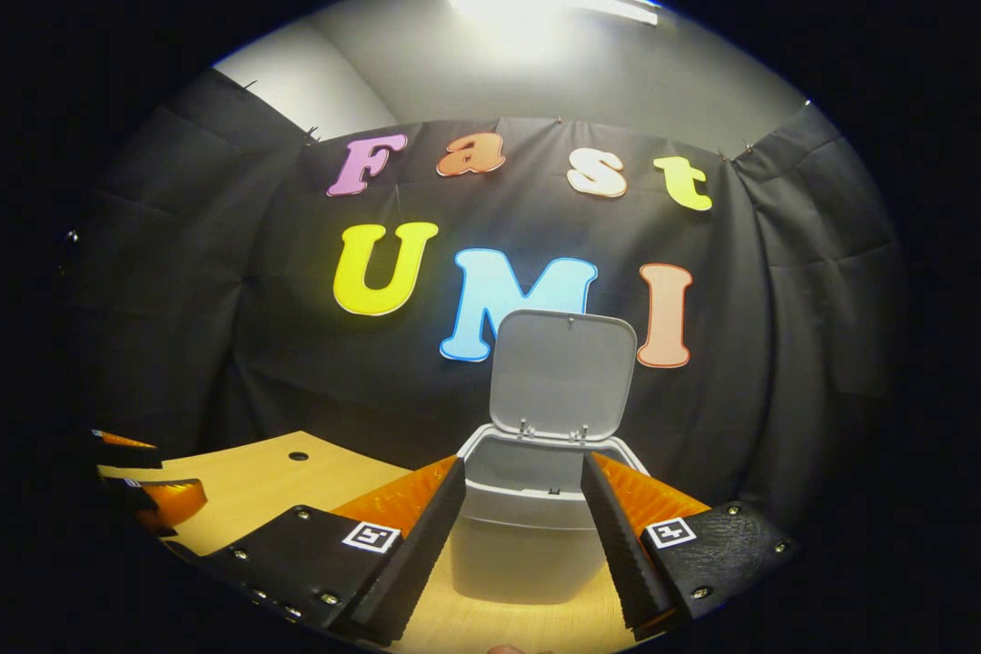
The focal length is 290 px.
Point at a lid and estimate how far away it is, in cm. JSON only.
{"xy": [565, 352], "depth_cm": 37.5}
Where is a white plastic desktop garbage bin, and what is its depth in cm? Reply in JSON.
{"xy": [520, 496], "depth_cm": 20.1}
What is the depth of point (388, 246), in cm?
67.2
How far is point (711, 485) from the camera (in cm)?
60.7
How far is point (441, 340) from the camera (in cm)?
64.7
